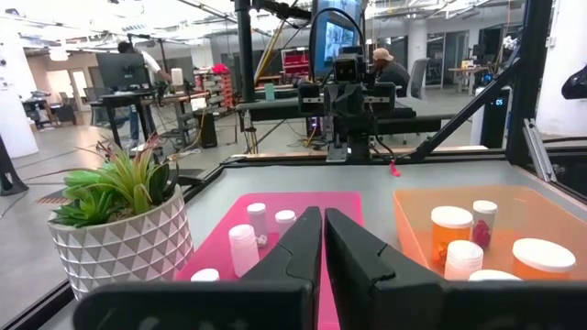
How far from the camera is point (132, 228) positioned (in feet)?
0.967

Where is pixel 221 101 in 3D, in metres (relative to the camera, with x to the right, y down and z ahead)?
(-1.089, -0.971, 4.332)

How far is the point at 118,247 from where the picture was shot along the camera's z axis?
292 millimetres

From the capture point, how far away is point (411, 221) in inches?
16.86

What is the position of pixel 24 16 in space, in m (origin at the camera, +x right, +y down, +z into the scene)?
(-3.598, -1.998, 3.903)

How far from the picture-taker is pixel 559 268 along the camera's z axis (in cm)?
26.0

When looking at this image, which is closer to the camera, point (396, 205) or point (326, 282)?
point (326, 282)

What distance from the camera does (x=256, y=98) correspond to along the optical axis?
1147 millimetres

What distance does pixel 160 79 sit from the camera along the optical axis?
4.276 meters

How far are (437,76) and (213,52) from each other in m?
3.222

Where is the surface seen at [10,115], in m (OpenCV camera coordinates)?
(-3.509, -0.637, 3.614)

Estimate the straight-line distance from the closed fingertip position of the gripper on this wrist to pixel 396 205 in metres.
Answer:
0.336

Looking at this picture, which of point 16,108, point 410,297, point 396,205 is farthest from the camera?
point 16,108

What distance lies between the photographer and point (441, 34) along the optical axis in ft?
12.254

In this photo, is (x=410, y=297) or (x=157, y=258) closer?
(x=410, y=297)

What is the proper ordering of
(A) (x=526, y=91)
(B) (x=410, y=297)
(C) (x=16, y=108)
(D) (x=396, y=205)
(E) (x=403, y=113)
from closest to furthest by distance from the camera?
(B) (x=410, y=297), (D) (x=396, y=205), (A) (x=526, y=91), (E) (x=403, y=113), (C) (x=16, y=108)

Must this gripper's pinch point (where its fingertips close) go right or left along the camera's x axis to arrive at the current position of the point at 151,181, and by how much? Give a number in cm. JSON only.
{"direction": "left", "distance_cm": 16.4}

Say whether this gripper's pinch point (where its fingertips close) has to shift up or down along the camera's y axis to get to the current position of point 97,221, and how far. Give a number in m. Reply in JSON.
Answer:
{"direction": "down", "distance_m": 0.037}

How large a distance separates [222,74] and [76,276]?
13.934ft

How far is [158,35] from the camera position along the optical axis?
436.4cm

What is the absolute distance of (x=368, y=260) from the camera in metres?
0.067

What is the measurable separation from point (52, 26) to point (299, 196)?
532.0 centimetres

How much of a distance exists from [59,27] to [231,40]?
2.384 m

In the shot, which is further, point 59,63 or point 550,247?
point 59,63

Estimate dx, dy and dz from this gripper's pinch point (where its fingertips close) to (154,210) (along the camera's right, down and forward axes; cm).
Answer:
(-15.6, 2.5, 19.5)

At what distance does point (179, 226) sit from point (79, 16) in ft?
17.038
